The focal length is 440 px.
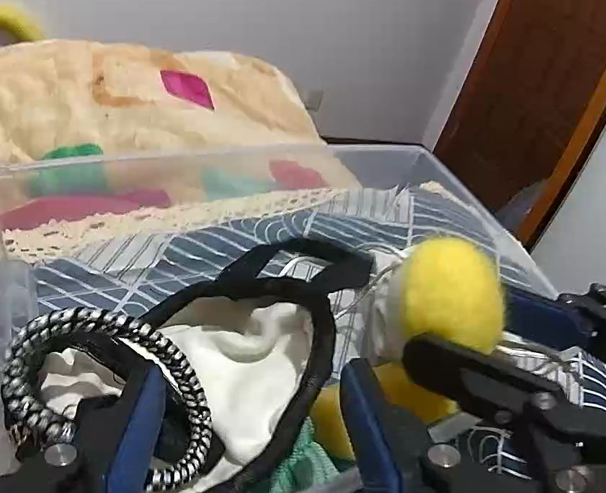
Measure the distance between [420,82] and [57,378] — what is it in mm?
2334

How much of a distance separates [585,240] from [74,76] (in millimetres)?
1399

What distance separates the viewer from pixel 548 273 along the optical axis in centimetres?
132.4

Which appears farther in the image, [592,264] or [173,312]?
[592,264]

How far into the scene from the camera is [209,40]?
4.739 ft

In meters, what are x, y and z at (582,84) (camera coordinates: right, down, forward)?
(1.280, -0.724, 1.616)

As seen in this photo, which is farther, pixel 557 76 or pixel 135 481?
pixel 557 76

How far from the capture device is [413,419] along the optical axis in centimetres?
9.2

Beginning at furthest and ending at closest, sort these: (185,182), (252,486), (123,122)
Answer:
(123,122)
(185,182)
(252,486)

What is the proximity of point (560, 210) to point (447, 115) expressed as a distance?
123.3cm

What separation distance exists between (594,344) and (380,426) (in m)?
0.117

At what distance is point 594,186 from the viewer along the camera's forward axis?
1161 millimetres

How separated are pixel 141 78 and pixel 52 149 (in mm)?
212

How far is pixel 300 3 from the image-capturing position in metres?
1.524

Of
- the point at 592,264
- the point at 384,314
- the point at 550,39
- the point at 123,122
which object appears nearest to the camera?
the point at 384,314

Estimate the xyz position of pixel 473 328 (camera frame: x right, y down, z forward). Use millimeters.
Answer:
(55, 26, 134)

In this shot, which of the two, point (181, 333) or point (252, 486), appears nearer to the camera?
point (252, 486)

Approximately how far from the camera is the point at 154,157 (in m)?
0.193

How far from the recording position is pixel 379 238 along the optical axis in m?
0.311

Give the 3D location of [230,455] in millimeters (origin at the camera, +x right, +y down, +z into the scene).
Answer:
(-20, 61, 119)

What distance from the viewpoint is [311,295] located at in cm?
14.6

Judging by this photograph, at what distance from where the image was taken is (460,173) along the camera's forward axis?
7.565 feet

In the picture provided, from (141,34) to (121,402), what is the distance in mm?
1498
